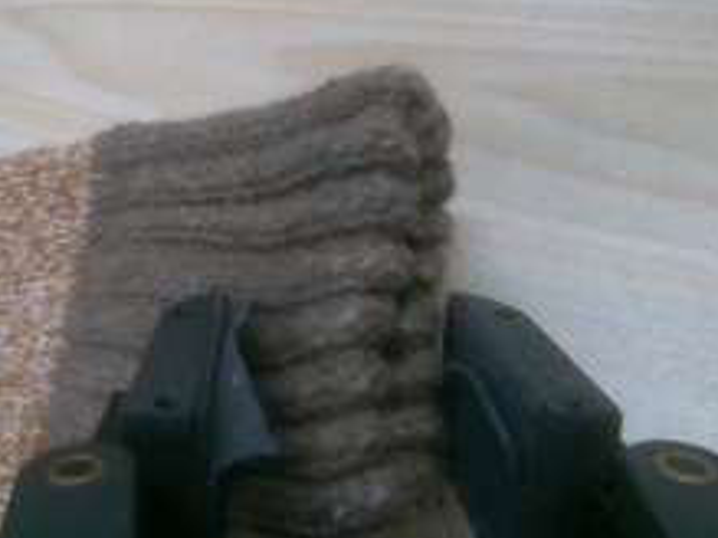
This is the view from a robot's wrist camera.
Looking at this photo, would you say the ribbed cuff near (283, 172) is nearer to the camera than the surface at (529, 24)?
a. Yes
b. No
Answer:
a
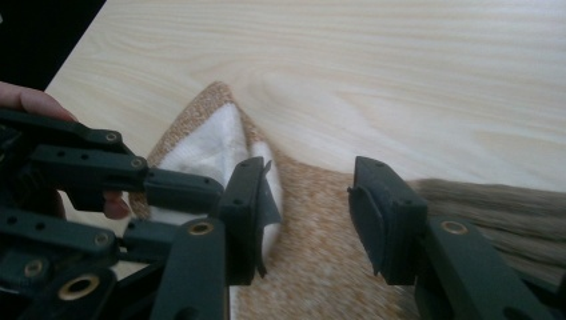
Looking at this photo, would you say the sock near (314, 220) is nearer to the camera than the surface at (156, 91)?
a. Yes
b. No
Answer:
a
